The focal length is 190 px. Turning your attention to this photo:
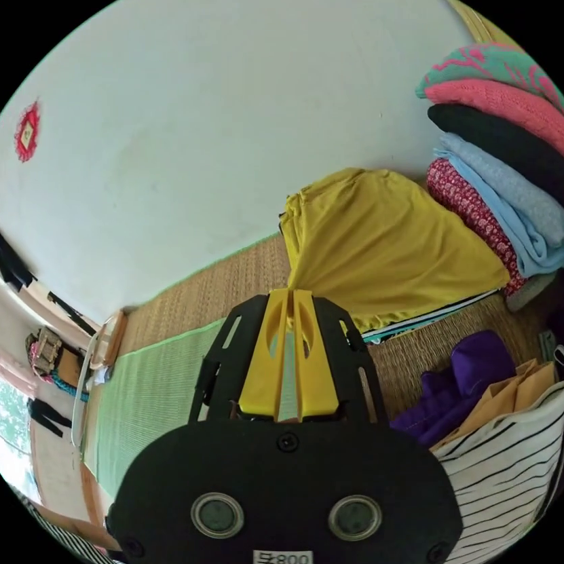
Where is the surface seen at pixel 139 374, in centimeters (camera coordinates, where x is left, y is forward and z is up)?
(52.3, 52.3, -32.5)

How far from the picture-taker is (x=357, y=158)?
0.443m

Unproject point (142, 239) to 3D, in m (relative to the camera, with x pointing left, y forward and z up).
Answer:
(0.517, 0.590, 0.165)

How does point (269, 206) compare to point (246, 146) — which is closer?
point (246, 146)

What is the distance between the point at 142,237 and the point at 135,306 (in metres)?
0.504

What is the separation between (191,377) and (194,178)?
53.5 cm

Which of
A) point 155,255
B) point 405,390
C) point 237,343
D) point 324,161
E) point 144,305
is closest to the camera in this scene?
point 237,343

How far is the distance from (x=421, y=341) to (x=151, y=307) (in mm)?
987

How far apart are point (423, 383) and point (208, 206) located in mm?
666

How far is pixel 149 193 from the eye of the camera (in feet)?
1.561

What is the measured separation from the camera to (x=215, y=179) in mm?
478

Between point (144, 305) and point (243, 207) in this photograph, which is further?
point (144, 305)

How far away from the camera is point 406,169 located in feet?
1.474

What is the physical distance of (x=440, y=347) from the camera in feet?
0.784

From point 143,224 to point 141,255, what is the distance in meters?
0.154

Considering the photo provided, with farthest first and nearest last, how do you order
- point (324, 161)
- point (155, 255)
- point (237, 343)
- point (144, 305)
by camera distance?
point (144, 305) > point (155, 255) > point (324, 161) > point (237, 343)

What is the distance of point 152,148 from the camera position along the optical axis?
14.97 inches

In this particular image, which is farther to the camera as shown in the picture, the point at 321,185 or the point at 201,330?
the point at 201,330

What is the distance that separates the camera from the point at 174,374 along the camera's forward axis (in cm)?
44.3

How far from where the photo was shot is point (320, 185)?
1.242 ft

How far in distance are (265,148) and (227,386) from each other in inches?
20.92

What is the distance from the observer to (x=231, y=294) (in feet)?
1.739

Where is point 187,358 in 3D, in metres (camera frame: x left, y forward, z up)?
(0.259, 0.454, -0.204)
